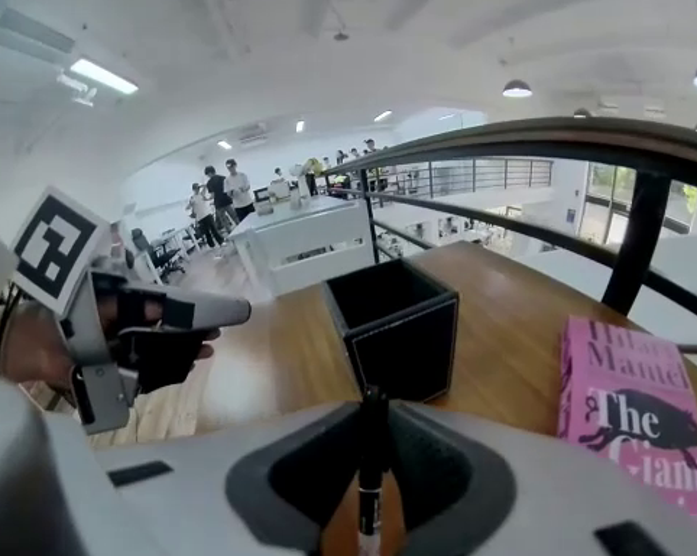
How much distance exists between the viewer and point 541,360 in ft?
0.595

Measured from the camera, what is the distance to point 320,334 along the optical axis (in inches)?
12.46

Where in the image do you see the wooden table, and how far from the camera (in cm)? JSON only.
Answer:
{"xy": [512, 325], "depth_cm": 23.9}

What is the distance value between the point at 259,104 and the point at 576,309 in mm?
4257

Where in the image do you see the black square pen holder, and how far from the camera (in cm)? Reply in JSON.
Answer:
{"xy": [395, 328], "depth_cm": 13.4}

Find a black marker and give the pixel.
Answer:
[368, 513]

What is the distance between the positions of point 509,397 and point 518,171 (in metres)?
5.885

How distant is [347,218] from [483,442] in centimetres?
64.8

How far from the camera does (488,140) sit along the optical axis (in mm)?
400

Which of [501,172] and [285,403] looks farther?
[501,172]

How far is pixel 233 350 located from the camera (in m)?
0.324

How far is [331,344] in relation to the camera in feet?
0.959

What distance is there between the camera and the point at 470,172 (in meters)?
4.085

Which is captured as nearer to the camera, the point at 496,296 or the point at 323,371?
the point at 323,371

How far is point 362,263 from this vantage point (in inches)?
28.71

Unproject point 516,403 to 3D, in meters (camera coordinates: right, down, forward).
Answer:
(0.160, 0.121, 0.153)

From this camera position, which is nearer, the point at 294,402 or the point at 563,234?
the point at 294,402

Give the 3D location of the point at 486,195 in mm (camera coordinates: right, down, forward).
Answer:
(2963, -1863, 4072)

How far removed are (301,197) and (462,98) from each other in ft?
13.549

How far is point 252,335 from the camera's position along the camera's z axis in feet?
1.149
